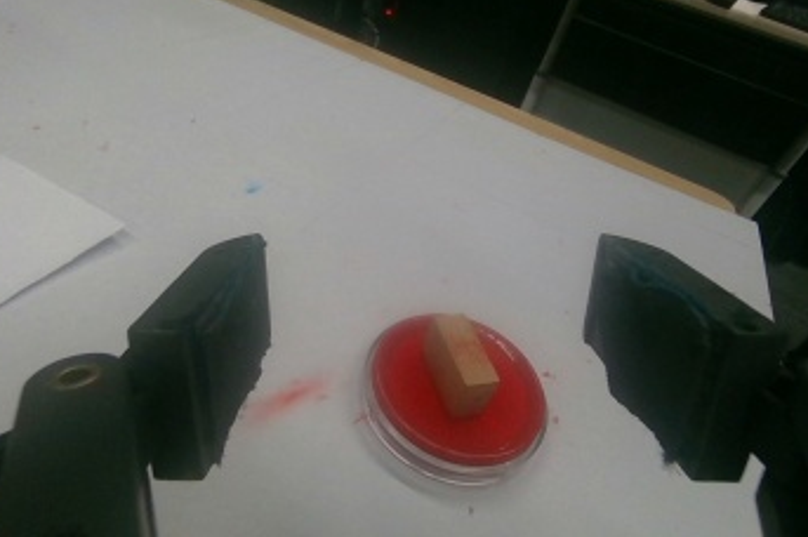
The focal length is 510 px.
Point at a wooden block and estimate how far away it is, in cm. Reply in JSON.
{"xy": [462, 363], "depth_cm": 19.5}
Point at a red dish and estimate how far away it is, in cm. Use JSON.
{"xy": [406, 413], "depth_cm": 19.8}
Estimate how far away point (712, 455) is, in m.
0.070
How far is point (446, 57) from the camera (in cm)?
170.1
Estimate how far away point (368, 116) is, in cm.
43.1
